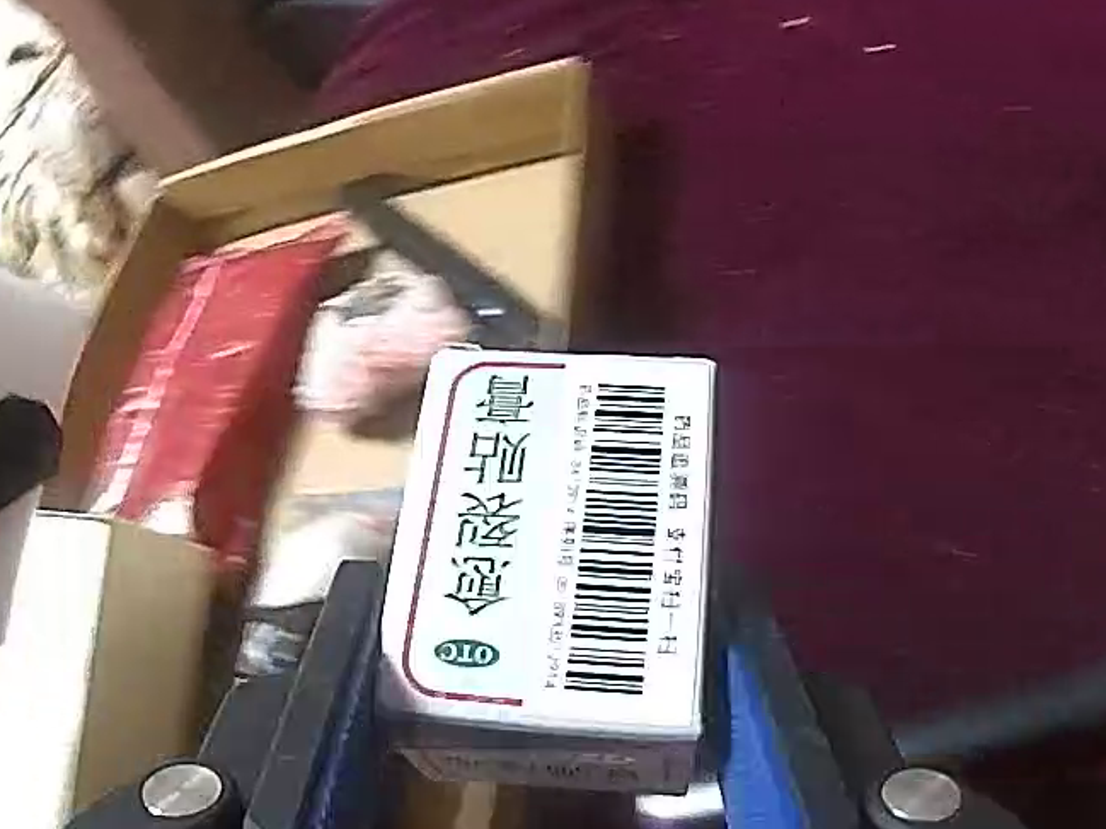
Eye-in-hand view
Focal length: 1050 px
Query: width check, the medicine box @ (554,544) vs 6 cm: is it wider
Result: no
